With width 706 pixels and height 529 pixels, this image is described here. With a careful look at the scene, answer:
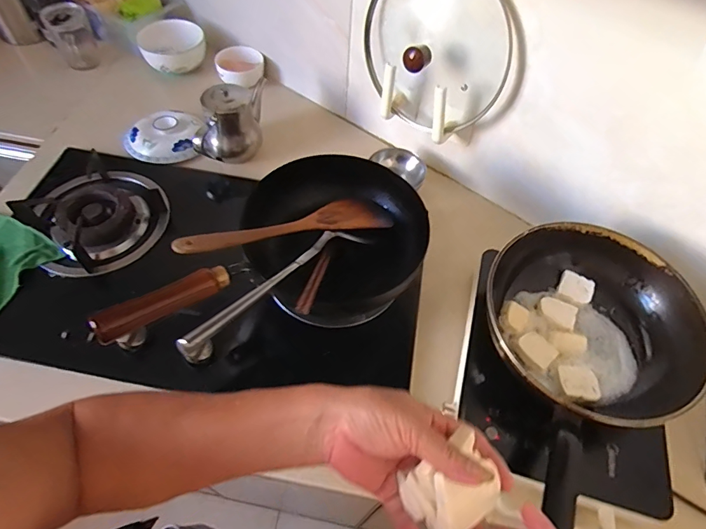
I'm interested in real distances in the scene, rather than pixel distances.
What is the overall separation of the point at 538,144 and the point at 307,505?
1.136 metres

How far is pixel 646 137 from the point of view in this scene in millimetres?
618

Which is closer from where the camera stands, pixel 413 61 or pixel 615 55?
pixel 615 55

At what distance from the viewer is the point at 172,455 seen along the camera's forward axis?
1.096 feet

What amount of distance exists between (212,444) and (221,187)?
0.702 meters

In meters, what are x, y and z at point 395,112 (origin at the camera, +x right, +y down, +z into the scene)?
(0.081, -0.289, 0.835)

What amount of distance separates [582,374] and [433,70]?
1.749ft

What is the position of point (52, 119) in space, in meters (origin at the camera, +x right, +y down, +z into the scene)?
(-0.789, -0.382, 1.150)

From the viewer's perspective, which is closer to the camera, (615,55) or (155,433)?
(155,433)

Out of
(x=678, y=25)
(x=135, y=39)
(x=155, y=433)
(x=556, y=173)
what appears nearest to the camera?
(x=155, y=433)

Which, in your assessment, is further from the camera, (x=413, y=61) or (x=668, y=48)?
(x=413, y=61)

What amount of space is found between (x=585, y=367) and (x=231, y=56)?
3.134 ft

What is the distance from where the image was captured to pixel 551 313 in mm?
653

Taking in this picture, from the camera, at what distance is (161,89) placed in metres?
1.085

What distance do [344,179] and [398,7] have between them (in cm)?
33.1

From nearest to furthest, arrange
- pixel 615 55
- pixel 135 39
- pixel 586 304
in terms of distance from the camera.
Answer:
1. pixel 615 55
2. pixel 586 304
3. pixel 135 39

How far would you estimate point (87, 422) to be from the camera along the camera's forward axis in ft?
1.121

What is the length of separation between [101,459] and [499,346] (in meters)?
0.445

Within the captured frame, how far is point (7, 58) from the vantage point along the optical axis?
108.0 centimetres

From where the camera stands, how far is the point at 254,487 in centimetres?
126.9

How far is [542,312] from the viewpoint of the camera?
0.652 m

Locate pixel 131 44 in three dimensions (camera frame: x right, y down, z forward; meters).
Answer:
(-0.550, -0.545, 1.085)

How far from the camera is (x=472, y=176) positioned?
870mm
